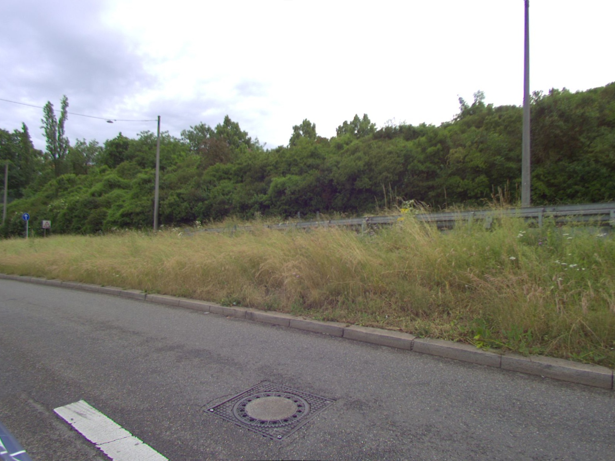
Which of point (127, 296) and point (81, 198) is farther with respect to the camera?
point (81, 198)

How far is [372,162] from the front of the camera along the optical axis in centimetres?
2585

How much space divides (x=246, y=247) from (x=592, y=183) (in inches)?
708

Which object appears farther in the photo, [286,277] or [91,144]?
[91,144]

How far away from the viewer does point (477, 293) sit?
556cm

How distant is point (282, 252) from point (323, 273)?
1.42m

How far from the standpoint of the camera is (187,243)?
12001 millimetres

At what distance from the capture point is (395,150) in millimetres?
28042

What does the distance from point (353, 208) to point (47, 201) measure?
48.7m

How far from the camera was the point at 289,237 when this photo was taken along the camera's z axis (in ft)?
27.6

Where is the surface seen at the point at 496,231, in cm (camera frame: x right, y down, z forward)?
(328, 2, 685)

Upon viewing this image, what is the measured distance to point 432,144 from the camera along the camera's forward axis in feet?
81.1

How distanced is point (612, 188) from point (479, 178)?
5720mm

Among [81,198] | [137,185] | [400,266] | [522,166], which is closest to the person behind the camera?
[400,266]

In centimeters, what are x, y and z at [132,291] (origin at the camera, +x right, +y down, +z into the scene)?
(-427, 146, 918)

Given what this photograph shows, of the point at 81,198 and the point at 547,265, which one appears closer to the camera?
the point at 547,265

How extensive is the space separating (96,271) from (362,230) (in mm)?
7490

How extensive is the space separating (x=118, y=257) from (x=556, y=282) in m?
11.1

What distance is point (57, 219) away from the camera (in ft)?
154

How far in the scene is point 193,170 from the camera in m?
43.6

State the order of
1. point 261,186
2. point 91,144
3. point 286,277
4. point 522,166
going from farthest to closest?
point 91,144 → point 261,186 → point 522,166 → point 286,277

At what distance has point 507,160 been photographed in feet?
74.5

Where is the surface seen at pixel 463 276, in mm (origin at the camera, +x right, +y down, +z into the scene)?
(2384, 688, 5997)
